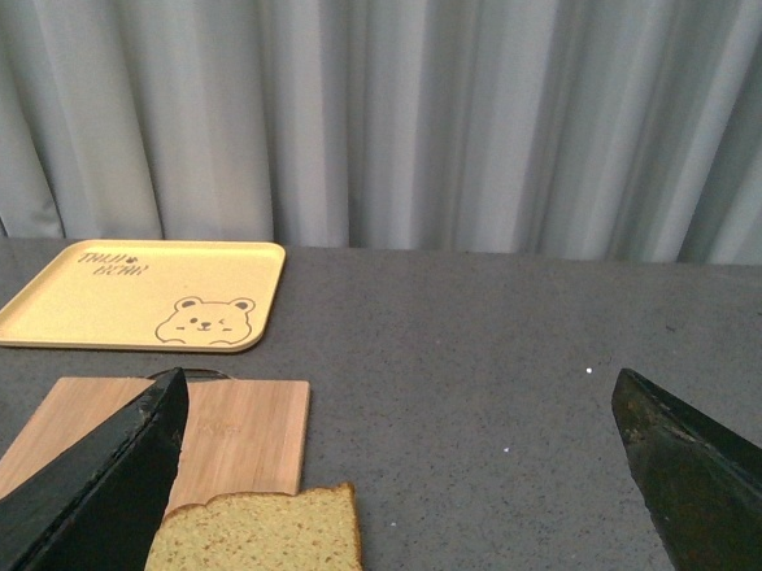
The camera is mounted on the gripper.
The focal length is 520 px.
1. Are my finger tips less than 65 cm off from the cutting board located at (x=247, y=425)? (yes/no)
Yes
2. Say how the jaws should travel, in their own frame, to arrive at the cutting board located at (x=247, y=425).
Left by 9.3 cm; down by 26.4 cm; forward by 23.3 cm
